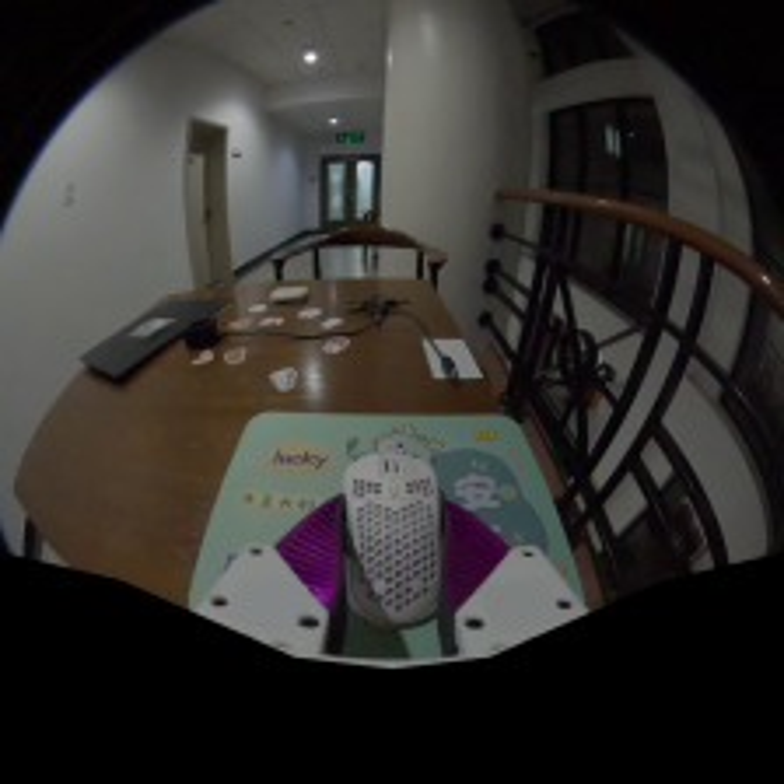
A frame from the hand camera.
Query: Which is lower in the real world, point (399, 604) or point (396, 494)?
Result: It's point (399, 604).
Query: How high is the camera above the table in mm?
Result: It's 195 millimeters up.
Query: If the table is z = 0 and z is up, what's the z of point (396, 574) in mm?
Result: It's 42 millimeters up.
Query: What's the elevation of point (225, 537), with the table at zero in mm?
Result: It's 0 millimeters up.
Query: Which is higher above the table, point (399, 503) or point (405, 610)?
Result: Point (399, 503) is higher.
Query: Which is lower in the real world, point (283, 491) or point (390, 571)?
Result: It's point (283, 491).
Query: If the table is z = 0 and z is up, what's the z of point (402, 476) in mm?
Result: It's 59 millimeters up.
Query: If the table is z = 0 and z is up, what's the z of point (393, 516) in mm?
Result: It's 54 millimeters up.
